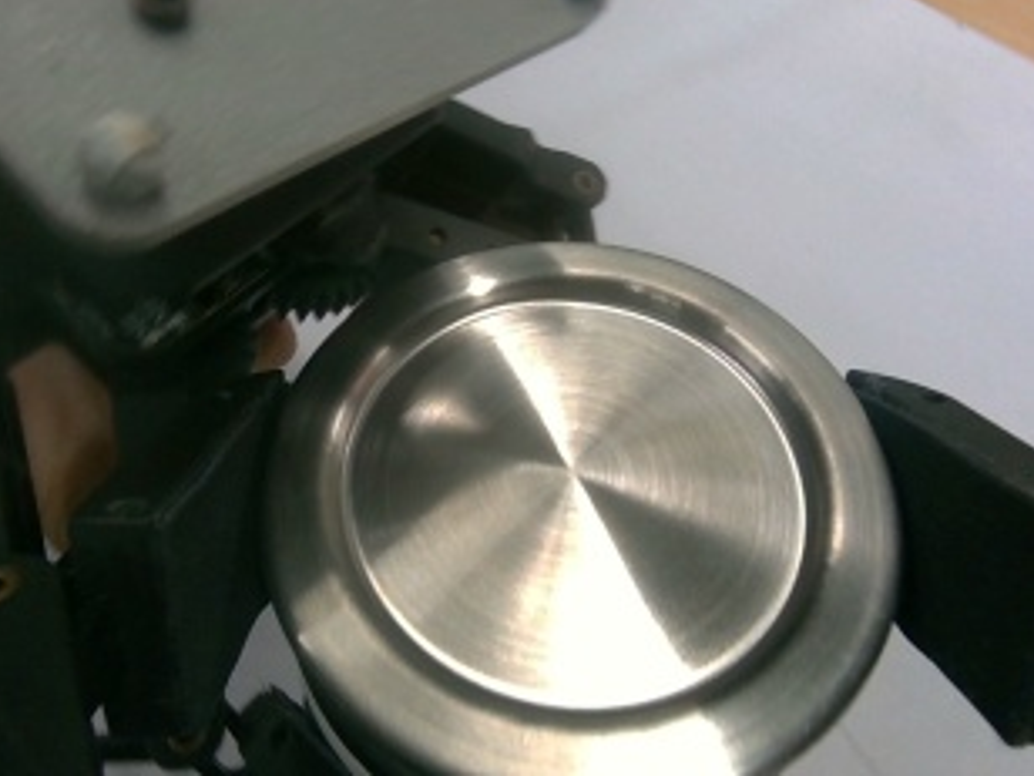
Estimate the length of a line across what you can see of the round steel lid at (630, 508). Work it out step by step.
Physical size: about 6.5 cm
Edge pixels: (273, 508), (891, 508)
Apparent size = 891 - 273 = 618 px
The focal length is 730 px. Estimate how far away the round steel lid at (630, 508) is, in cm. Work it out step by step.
Depth = focal length * physical size / apparent size = 730 * 6.5 / 618 = 7.7 cm
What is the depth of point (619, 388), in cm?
8.2
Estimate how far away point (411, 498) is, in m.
0.075
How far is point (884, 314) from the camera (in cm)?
27.9
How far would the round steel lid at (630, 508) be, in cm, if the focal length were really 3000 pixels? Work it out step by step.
Depth = focal length * physical size / apparent size = 3000 * 6.5 / 618 = 31.6 cm
